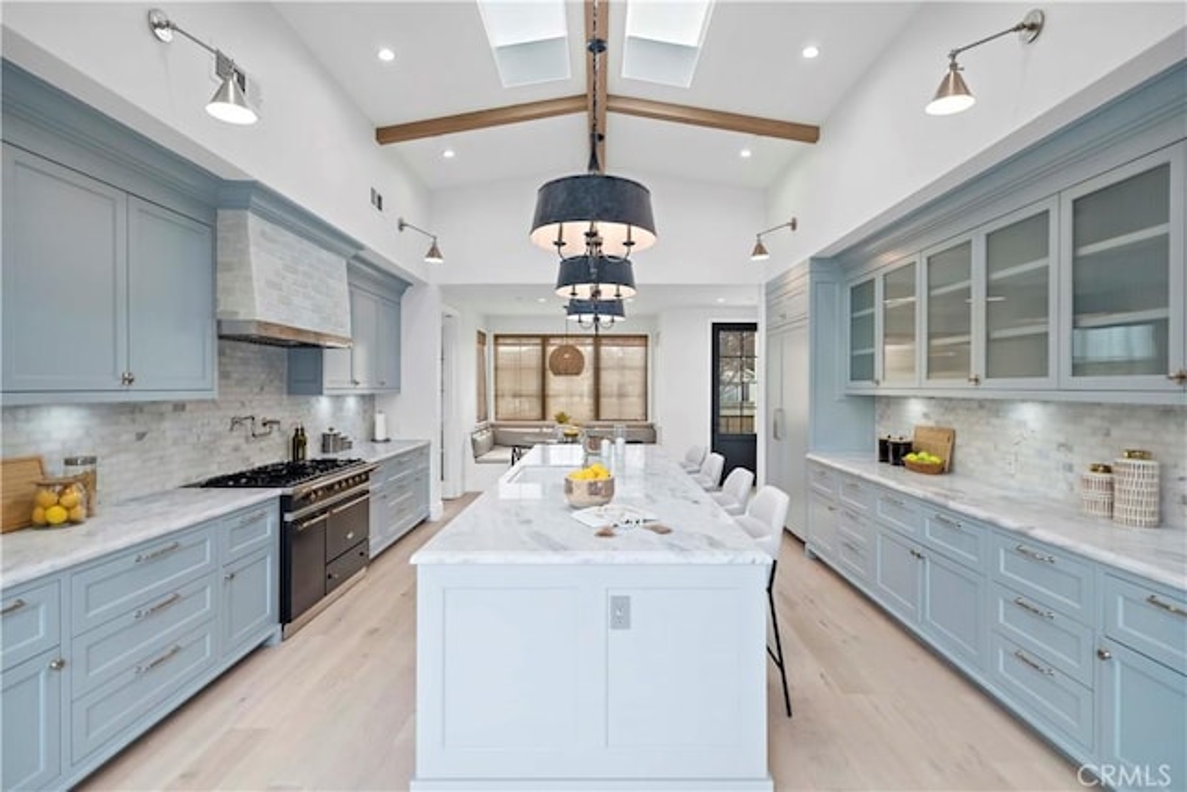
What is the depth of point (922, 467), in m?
3.73
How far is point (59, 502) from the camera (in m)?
2.29
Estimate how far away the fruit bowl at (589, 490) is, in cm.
257.0
